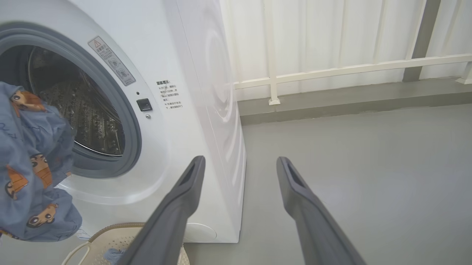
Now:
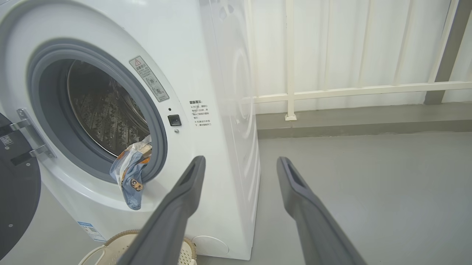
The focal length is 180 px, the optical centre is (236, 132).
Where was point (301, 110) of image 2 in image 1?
[285, 94]
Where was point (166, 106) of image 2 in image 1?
[133, 89]
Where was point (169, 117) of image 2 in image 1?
[138, 101]
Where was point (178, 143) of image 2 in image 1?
[152, 130]
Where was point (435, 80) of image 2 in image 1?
[412, 57]
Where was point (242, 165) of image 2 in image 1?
[223, 149]
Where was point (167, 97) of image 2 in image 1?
[133, 80]
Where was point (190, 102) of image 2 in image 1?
[157, 83]
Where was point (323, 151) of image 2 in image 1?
[307, 132]
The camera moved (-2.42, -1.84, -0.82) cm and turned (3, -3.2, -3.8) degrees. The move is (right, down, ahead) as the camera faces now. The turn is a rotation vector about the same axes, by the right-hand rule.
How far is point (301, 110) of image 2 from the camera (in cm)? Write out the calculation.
Same point in image 1: (285, 94)
Lens distortion: small
Corrected for the turn = (285, 94) rotated by (-3, 3.2, 3.8) degrees = (298, 107)
Disparity in x = 298 - 301 = -3 px, too small to triangulate
Depth ≈ 106.6 cm
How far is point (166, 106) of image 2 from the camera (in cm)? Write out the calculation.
Same point in image 1: (133, 89)
Lens distortion: small
Corrected for the turn = (133, 89) rotated by (-3, 3.2, 3.8) degrees = (150, 94)
Disparity in x = 150 - 166 = -16 px
Pixels from centre = 150 - 236 = -86 px
Depth = (focal length * move right - pixels from centre * move ahead) / disparity = (180 * (-2.42) - (-86) * (-0.82)) / (-16) = (-435.6 - 70.52) / (-16) = -506.12 / (-16) = 31.6 cm
